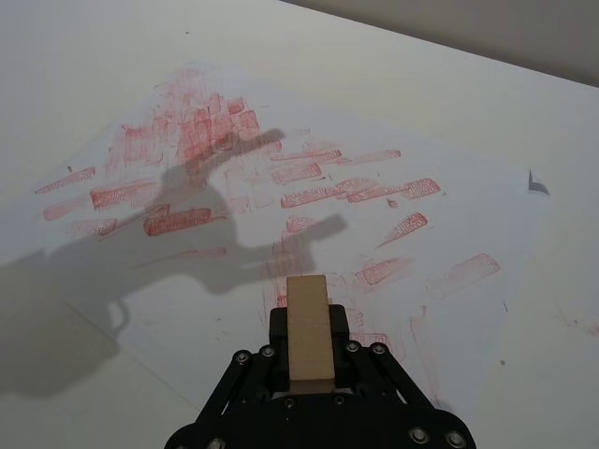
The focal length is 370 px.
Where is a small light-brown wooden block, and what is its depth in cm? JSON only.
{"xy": [309, 322], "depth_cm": 14.8}
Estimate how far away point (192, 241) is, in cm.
21.9
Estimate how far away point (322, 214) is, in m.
0.224
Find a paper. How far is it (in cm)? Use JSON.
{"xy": [231, 186], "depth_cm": 24.0}
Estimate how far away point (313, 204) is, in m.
0.228
